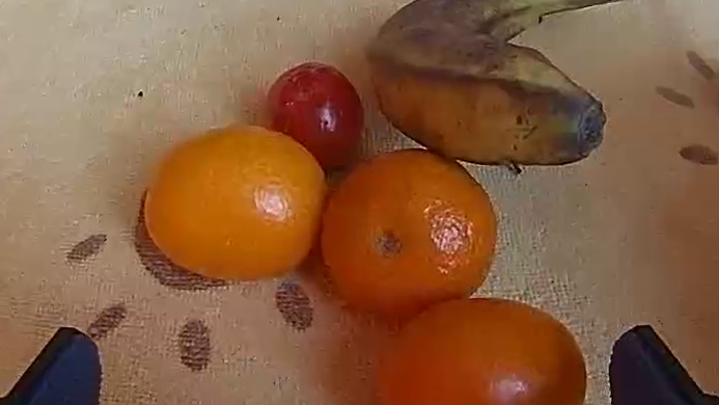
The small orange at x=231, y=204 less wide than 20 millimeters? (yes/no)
No.
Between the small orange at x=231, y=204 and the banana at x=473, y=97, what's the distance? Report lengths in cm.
Measured in 3D, the distance from the small orange at x=231, y=204 to the banana at x=473, y=97 is 5.7 centimeters.
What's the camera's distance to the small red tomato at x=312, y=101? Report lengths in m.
From where the picture was taken, the small red tomato at x=312, y=101 is about 0.167 meters away.
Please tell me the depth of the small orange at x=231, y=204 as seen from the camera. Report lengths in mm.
The distance between the lens and the small orange at x=231, y=204 is 139 millimeters.
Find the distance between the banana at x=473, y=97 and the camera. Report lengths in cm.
The distance from the camera to the banana at x=473, y=97 is 12.4 centimeters.
